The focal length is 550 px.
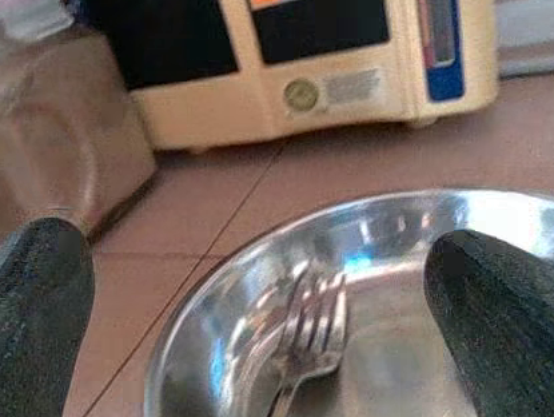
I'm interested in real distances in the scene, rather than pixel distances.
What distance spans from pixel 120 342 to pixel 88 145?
127 mm

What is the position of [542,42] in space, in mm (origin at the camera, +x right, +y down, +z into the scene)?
(195, -122, 417)

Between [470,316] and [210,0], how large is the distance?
26.0 cm

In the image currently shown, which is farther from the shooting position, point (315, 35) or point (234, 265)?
point (315, 35)

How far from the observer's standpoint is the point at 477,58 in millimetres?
287

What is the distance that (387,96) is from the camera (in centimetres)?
30.4

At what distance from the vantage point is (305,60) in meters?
0.304

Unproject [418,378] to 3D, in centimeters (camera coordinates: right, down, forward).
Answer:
(4.6, 5.6, 17.9)

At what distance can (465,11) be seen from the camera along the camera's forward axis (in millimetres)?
274

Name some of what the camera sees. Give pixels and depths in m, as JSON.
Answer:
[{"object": "fork", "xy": [303, 338], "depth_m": 0.196}]

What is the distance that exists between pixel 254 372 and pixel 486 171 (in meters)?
0.168

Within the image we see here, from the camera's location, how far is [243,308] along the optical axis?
19.8 centimetres

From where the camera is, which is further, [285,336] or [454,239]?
[285,336]

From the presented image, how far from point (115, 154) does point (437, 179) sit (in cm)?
18.5

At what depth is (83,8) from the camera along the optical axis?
333 mm

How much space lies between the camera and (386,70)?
296 mm

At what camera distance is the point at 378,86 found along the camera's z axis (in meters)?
0.302

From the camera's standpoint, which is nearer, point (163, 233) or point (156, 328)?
point (156, 328)
